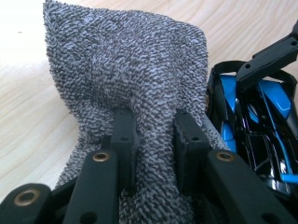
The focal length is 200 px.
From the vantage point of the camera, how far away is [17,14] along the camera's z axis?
7.51 inches

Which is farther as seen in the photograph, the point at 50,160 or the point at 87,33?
the point at 50,160

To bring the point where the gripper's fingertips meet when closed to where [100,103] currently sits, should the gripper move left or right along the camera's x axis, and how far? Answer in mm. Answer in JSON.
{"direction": "left", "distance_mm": 23}

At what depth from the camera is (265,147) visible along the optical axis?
13.3 centimetres

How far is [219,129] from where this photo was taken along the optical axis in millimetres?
142

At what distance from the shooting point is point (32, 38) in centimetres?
18.0

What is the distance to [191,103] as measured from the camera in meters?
0.099

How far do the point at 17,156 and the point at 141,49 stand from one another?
4.35 inches

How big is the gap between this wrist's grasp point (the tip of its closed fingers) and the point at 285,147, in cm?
9.0

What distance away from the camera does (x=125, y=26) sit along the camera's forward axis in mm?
97

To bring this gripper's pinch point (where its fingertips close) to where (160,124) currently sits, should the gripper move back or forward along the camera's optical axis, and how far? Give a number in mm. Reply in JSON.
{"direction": "back", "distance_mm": 31}

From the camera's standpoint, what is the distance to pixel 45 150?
5.29 inches

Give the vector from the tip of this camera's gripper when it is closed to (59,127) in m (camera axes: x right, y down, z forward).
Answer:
(-0.067, 0.004, 0.030)

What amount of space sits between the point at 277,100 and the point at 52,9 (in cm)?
16.0

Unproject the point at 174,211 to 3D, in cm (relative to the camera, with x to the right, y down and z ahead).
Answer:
(0.9, 3.6, 7.3)

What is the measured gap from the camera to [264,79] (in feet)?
0.545

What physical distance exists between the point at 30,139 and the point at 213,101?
13.5 centimetres

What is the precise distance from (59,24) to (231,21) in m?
0.218

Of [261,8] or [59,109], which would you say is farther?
[261,8]

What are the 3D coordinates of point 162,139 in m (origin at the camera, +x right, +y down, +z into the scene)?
(0.005, 0.011, 0.082)

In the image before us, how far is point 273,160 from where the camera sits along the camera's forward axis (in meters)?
0.130

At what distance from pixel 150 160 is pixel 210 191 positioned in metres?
0.024

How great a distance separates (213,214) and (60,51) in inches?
3.51

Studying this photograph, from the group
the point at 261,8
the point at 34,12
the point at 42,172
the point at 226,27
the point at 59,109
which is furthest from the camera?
the point at 261,8

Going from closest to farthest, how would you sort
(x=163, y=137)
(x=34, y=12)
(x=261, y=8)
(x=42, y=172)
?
(x=163, y=137)
(x=42, y=172)
(x=34, y=12)
(x=261, y=8)

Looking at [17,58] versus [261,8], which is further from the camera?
[261,8]

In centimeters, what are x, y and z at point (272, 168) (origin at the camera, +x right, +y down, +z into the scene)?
(7.4, 3.4, 12.7)
